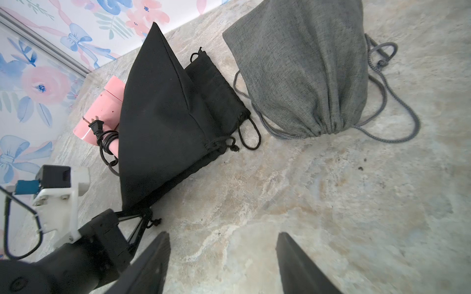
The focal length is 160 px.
If the photo is flipped horizontally, on which side of the black drawstring pouch seen at (182, 115) would the pink hair dryer appear: left or right?
Answer: right
Sweeping across the picture rightward, which of the bulging grey drawstring pouch seen at (301, 47) or the pink hair dryer gets touched last?
Answer: the bulging grey drawstring pouch
From the camera's view, is it untrue that the bulging grey drawstring pouch seen at (301, 47) is not to the right of the black drawstring pouch seen at (182, 115)?
Answer: yes
If someone denied that the bulging grey drawstring pouch seen at (301, 47) is farther from the camera than the pink hair dryer, would they be right or wrong?
Answer: right
